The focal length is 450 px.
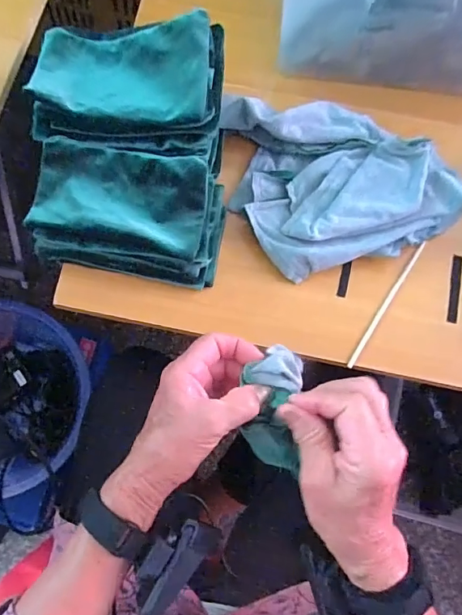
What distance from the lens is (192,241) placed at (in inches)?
16.76

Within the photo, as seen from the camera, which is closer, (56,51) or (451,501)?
(56,51)

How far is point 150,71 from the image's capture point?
0.433m

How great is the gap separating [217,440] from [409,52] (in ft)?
1.492

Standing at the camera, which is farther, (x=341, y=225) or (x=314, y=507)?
(x=341, y=225)

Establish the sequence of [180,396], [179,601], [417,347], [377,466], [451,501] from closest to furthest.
[377,466] < [180,396] < [179,601] < [417,347] < [451,501]

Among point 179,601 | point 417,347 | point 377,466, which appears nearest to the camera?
point 377,466

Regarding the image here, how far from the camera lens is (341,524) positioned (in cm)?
30.0

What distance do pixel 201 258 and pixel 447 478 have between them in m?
0.660

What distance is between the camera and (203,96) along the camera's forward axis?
1.357 ft

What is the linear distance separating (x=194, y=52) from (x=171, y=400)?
303 mm

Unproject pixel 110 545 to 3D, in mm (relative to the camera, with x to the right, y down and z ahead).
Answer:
(-87, 172, 305)

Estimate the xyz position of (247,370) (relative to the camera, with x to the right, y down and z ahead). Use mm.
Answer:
(12, 50, 355)

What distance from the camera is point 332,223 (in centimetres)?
46.4

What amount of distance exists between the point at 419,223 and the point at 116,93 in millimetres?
318

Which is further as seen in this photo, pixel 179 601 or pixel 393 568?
pixel 179 601

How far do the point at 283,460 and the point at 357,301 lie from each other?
0.668 ft

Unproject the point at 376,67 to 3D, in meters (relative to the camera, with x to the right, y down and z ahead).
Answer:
(0.155, -0.258, 0.541)

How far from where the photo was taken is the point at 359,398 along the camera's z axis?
1.012ft

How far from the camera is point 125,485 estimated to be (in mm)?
313

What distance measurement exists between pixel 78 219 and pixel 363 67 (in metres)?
0.354

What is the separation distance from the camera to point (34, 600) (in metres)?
0.296

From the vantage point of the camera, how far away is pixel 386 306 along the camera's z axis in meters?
0.482
